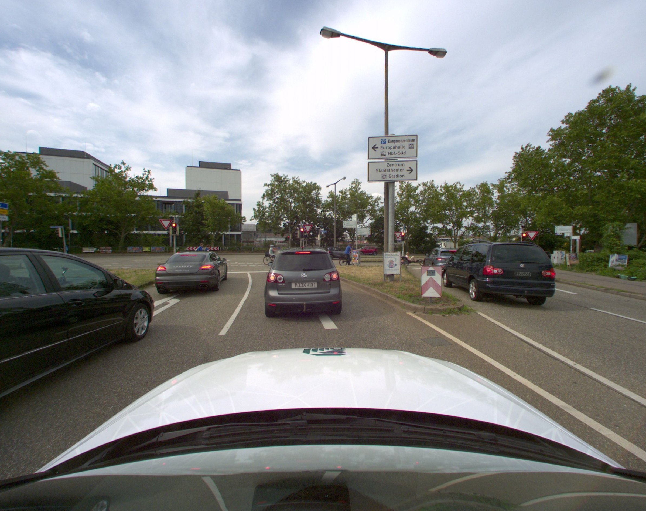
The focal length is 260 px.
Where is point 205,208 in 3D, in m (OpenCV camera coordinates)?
(-17.76, -7.08, 39.19)

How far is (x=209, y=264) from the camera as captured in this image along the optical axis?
8796 mm

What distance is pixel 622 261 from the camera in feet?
50.2

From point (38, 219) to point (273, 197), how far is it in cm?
3122

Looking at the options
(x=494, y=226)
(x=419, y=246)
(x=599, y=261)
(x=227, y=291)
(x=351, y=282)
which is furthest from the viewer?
(x=494, y=226)

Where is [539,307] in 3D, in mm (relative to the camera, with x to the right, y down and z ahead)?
(5558, 1319, 6817)

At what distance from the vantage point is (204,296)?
847 centimetres

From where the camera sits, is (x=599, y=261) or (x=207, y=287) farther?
(x=599, y=261)

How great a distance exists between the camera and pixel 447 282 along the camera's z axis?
403 inches

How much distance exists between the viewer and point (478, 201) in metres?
52.6

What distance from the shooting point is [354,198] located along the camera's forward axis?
45427 millimetres

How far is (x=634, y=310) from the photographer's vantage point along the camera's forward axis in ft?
22.8

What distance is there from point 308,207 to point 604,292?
35724 millimetres

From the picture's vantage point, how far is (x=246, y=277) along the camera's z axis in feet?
43.7

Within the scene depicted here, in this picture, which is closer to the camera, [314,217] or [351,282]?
[351,282]

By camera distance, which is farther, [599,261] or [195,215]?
[195,215]

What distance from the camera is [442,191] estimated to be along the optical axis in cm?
5644

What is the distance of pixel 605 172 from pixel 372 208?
28904mm

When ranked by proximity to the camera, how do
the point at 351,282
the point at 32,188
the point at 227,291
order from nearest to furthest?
1. the point at 227,291
2. the point at 351,282
3. the point at 32,188

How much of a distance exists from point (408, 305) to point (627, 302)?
289 inches

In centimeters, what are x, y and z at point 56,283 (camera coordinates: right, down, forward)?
(-308, 31, 300)

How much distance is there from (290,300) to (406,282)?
5.69 meters

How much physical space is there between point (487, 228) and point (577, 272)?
4967 centimetres
